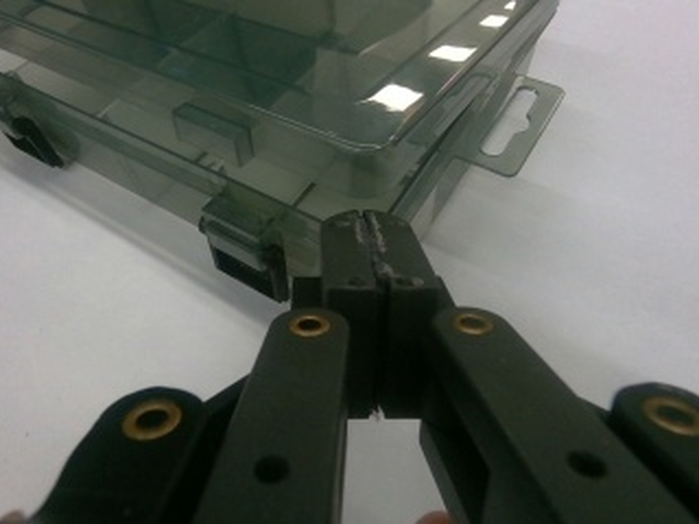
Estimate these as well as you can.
* **depth margin the point at 95,186 over the point at 368,501 (centimetres):** 6.7
* **camera range to the point at 99,180 (centimetres):** 18.7
* **depth to the point at 73,171 (centimetres):** 19.1
* **the point at 145,217 distance to camera (centimetres):** 17.5
* **depth reading for the point at 455,193 (centimetres):** 17.4
* **the point at 16,199 observed depth (centimetres):** 18.4
